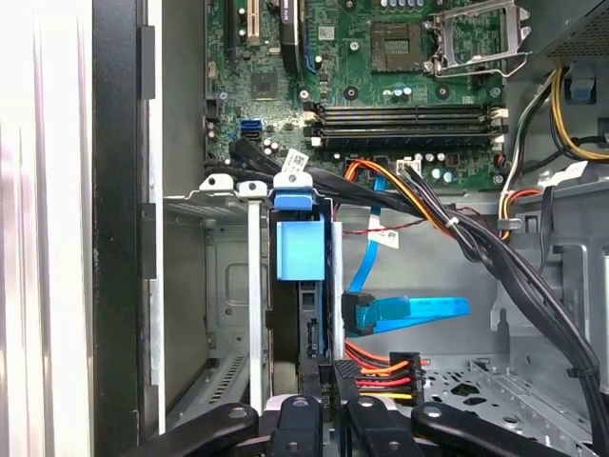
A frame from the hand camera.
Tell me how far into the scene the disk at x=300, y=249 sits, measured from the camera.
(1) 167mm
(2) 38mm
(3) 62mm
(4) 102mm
1

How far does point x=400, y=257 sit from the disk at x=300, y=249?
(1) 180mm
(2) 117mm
1

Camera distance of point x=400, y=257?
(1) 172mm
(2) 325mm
2

